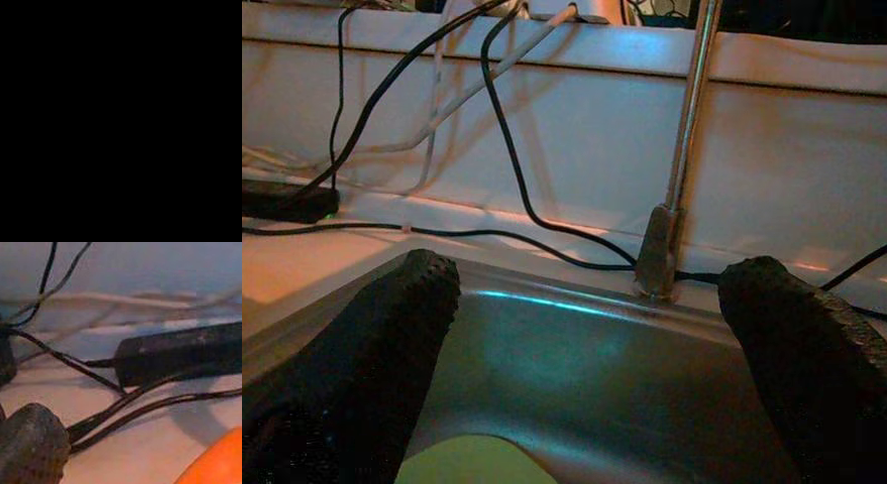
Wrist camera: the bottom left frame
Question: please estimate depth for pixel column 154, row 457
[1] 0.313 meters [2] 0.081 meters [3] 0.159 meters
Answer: 1

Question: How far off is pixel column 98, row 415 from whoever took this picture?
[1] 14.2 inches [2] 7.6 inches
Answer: 1

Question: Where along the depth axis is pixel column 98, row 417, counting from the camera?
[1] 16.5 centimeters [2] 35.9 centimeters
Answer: 2

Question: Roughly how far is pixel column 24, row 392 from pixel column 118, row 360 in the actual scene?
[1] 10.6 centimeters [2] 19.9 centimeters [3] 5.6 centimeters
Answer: 1

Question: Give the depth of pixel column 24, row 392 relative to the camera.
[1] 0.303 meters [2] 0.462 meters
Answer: 2

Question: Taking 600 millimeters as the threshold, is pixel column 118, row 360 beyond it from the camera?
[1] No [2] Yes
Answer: 1

